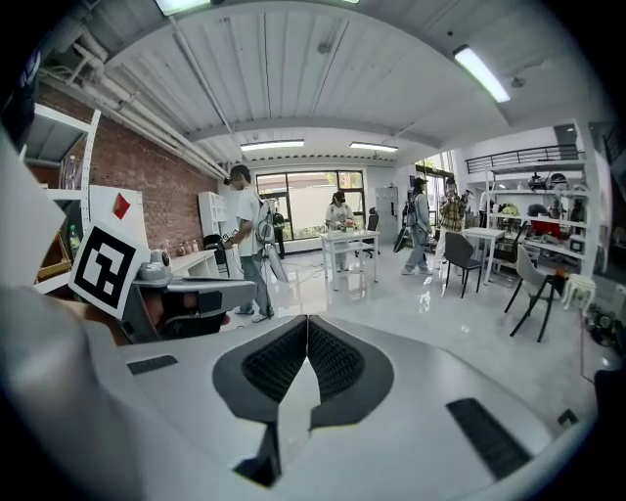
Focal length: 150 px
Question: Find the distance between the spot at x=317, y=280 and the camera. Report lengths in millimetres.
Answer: about 2572 mm

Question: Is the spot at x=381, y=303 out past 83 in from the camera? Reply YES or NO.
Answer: NO

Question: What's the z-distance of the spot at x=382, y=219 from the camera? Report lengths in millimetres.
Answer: about 4409 mm

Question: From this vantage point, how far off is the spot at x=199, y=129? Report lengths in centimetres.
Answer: about 183.3 cm

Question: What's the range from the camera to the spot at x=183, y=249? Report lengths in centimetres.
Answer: about 201.4 cm

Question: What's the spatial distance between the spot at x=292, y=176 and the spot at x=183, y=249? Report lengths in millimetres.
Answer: about 3651 mm

